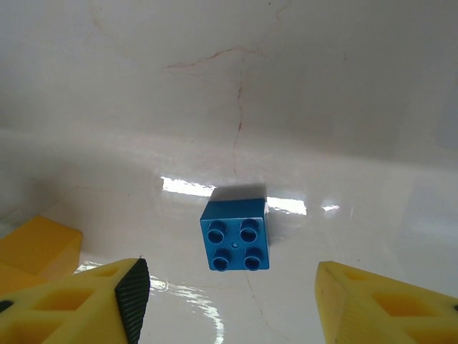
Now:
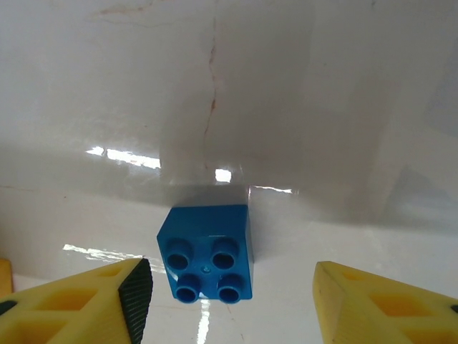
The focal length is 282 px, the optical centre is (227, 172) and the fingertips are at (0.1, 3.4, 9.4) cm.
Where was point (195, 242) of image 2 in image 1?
[227, 224]
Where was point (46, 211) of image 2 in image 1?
[114, 206]
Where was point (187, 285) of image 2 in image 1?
[221, 256]
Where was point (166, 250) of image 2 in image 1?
[206, 229]
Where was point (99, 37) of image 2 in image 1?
[164, 82]
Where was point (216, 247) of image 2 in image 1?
[243, 226]
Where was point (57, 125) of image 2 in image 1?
[128, 142]
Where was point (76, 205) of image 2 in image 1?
[137, 201]
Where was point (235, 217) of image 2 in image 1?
[256, 206]
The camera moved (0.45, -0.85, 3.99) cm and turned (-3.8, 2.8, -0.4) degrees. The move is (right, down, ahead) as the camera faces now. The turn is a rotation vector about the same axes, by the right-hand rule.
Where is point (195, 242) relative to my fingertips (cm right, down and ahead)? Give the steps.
In image 1: (227, 224)
Lens distortion: small
With the camera's turn undone = (227, 224) rotated by (3.8, -2.8, 0.4) degrees = (213, 205)
Shift in y = 205 - 242 = -37 px
Pixels from centre = 205 - 172 = 33 px
Depth = (focal length * move down - pixels from centre * move ahead) / shift = (282 * (-0.85) - 33 * 3.99) / (-37) = (-239.7 - 131.67) / (-37) = -371.37 / (-37) = 10.0 cm
Right of the camera = (x - centre x) * depth / focal length = (195 - 227) * 10.0 / 282 = -1.1 cm
Down from the camera = (y - centre y) * depth / focal length = (242 - 172) * 10.0 / 282 = 2.5 cm
Offset = (right, down, depth) - fingertips = (-1.1, 2.5, 10.0) - (0.1, 3.4, 9.4) = (-1.2, -0.9, 0.6) cm
Would closing now pinch that exact spot? maybe
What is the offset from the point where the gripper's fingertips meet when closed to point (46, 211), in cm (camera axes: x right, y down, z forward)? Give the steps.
In image 1: (114, 206)
Lens distortion: small
With the camera's turn undone = (114, 206) rotated by (3.8, -2.8, 0.4) degrees = (98, 187)
Shift in x = 98 - 46 = 52 px
Pixels from centre = 98 - 227 = -129 px
Depth = (focal length * move right - pixels from centre * move ahead) / shift = (282 * 0.45 - (-129) * 3.99) / 52 = (126.9 - (-514.71)) / 52 = 641.61 / 52 = 12.3 cm
Right of the camera = (x - centre x) * depth / focal length = (46 - 227) * 12.3 / 282 = -7.9 cm
Down from the camera = (y - centre y) * depth / focal length = (211 - 172) * 12.3 / 282 = 1.7 cm
Offset = (right, down, depth) - fingertips = (-7.9, 1.7, 12.3) - (0.1, 3.4, 9.4) = (-8.0, -1.7, 2.9) cm
Would closing now pinch that exact spot? no
